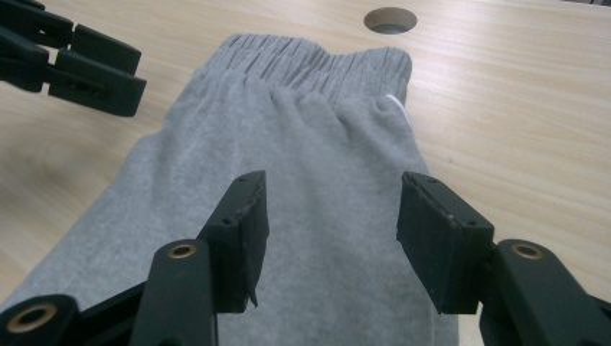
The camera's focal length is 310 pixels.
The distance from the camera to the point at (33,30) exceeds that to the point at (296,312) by 0.061 m.
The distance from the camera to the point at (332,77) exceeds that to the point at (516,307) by 0.148 m.
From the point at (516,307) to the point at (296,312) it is 0.092 m.
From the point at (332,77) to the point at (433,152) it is 0.083 m.
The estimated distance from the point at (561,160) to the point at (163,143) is 0.250 m.
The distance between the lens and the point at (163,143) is 0.198 m.
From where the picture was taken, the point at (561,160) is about 0.194 m away.
